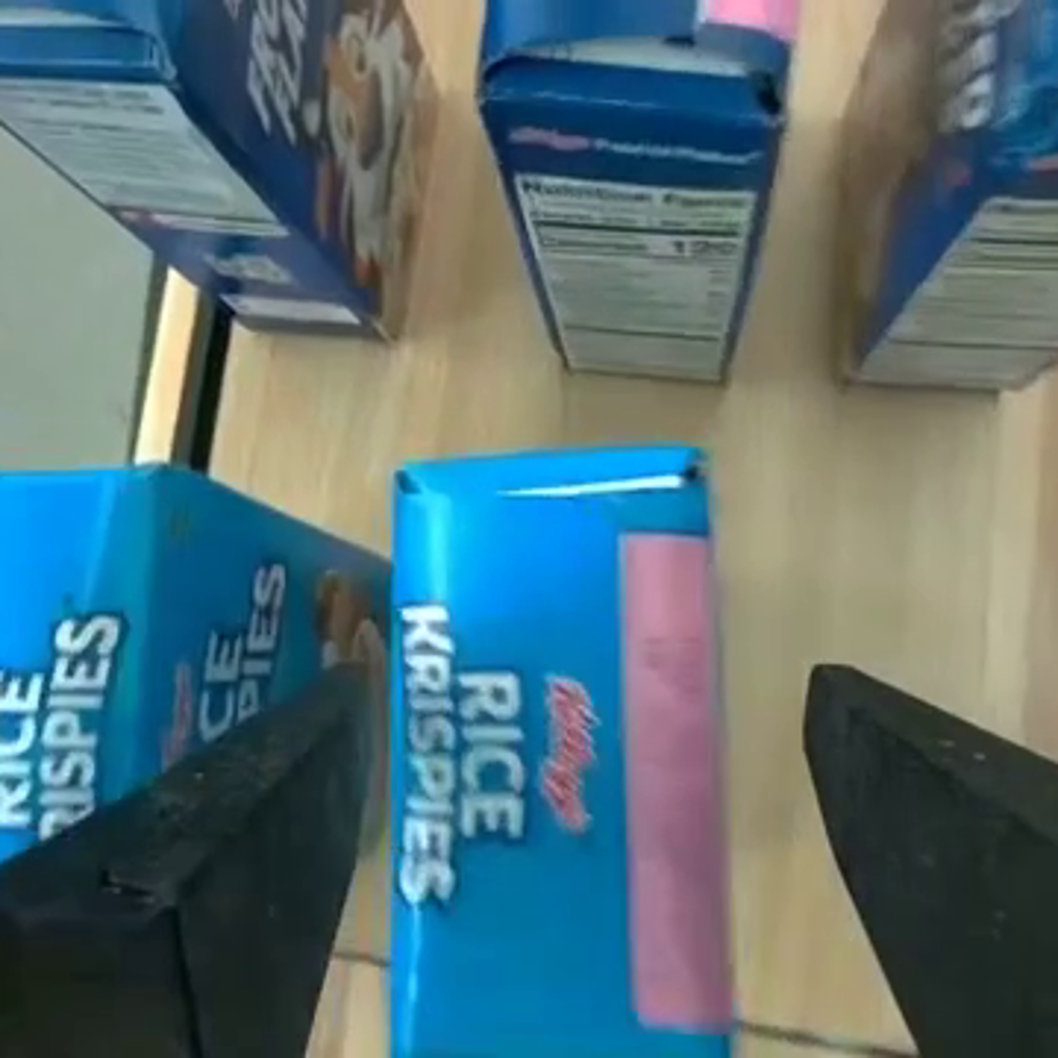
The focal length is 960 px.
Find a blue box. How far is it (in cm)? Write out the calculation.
Position in the image: (542, 733)
Opposite edges: (392, 750), (718, 750)
Size in the image = 718 − 392 = 326 px
Real size ≈ 3.7 cm
Distance = focal length × real size / size in the image = 960 × 3.7 / 326 = 10.9 cm
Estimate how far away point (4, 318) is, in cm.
125.7
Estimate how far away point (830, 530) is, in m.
0.226
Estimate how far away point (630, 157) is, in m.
0.132
